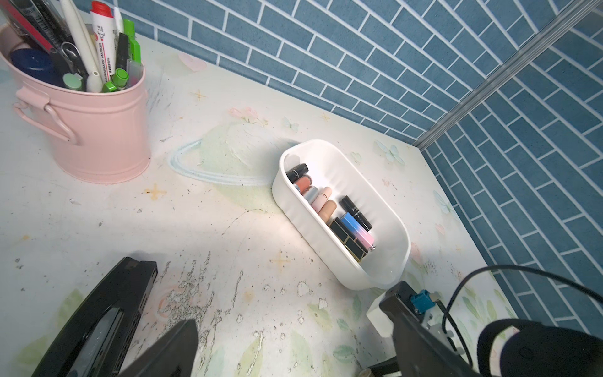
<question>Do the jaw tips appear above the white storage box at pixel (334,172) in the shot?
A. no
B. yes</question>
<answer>A.</answer>
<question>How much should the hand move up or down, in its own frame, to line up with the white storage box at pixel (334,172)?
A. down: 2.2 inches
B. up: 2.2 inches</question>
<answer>A.</answer>
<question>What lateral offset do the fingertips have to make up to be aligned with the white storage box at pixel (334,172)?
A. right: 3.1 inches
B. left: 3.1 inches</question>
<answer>A.</answer>
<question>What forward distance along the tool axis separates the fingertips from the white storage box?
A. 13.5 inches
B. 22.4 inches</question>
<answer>A.</answer>
